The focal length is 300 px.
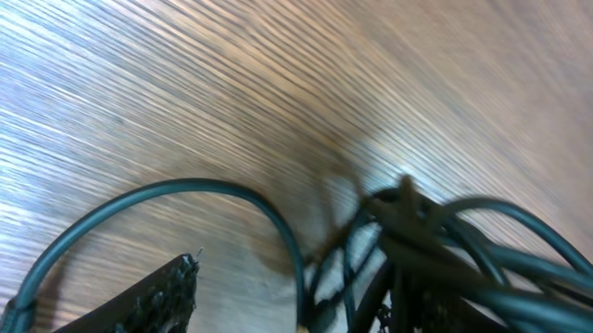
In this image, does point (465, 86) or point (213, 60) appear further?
point (465, 86)

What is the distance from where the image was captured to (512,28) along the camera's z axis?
161mm

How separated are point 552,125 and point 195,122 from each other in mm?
221

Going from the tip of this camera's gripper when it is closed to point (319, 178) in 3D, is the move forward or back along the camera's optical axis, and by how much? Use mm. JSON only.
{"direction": "forward", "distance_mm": 56}

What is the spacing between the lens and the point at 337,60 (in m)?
0.136

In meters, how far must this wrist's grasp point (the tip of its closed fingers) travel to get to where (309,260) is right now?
0.073

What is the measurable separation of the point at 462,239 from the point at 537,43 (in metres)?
0.139

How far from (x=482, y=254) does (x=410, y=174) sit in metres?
0.073

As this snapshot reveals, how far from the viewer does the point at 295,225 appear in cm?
15.6

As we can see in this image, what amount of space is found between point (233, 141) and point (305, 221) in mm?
57

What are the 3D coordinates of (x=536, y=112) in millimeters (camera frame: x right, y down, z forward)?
(150, -35, 186)

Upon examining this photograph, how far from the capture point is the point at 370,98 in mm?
147

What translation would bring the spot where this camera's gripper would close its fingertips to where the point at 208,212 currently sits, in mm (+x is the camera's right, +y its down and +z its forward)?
(-40, -13, 43)

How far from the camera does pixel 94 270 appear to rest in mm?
131

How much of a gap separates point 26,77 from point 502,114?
9.01 inches

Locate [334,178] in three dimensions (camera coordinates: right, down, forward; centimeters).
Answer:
(1.9, 0.6, 15.4)

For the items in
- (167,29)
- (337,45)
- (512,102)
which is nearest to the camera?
(167,29)

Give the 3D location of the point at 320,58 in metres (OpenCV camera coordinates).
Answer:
(0.010, -0.048, 0.133)

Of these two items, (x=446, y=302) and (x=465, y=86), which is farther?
(x=465, y=86)

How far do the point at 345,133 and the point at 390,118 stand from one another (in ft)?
0.086

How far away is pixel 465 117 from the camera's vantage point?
0.170 m

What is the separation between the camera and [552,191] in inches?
8.54

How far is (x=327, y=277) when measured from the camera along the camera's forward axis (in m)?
0.174

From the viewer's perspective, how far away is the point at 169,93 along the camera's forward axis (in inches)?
4.66

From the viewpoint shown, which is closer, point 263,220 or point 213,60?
point 213,60

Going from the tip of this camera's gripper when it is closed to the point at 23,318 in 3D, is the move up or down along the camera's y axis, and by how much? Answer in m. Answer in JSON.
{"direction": "down", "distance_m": 0.029}

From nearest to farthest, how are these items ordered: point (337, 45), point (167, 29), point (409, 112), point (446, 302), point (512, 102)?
point (446, 302) < point (167, 29) < point (337, 45) < point (409, 112) < point (512, 102)
